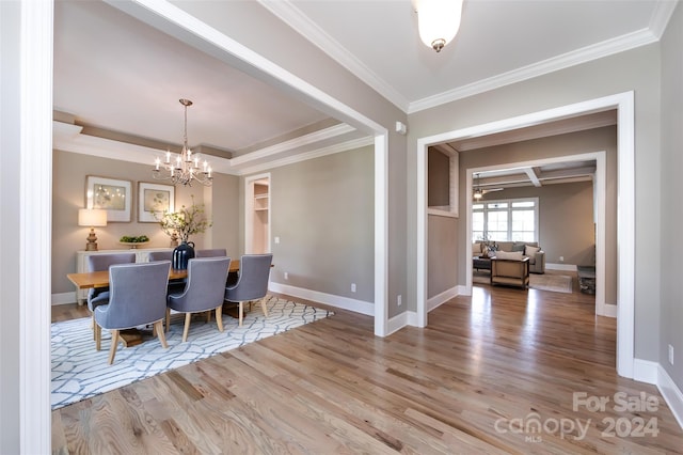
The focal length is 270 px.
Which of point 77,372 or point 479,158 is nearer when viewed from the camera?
point 77,372

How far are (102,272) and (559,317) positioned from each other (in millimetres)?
6074

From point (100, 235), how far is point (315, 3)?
5.15 meters

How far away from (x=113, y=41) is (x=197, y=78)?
74 cm

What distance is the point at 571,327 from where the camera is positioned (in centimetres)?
355

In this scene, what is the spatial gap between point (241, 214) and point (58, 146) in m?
3.10

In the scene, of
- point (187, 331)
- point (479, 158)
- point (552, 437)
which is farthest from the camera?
point (479, 158)

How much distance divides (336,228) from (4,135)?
374 cm

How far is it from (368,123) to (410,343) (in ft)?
8.00

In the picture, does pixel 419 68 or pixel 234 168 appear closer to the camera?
pixel 419 68

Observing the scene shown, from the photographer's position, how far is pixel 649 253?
7.31 ft

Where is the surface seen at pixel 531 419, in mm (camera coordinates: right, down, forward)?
(1258, 1265, 1815)

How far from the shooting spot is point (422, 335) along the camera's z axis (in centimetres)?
324

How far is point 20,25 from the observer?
1078 millimetres

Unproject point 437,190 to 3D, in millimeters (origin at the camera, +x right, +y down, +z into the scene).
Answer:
(1707, -658, 4914)

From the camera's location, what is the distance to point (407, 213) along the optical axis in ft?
11.8

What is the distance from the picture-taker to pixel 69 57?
269 cm

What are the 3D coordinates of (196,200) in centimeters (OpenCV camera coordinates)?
(-310, -58, 590)

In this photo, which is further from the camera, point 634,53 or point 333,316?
point 333,316

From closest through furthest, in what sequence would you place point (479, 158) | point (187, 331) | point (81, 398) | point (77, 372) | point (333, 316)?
point (81, 398) → point (77, 372) → point (187, 331) → point (333, 316) → point (479, 158)

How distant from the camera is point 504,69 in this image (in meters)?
2.80

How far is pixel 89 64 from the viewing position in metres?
2.81

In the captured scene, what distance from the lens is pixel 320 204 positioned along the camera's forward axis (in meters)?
4.77
